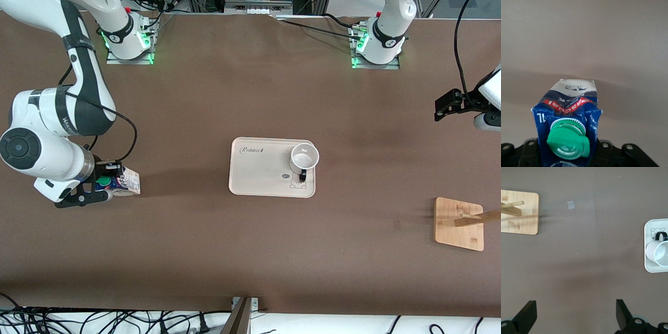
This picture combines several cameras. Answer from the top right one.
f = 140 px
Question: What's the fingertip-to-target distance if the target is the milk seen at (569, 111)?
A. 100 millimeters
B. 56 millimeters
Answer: B. 56 millimeters

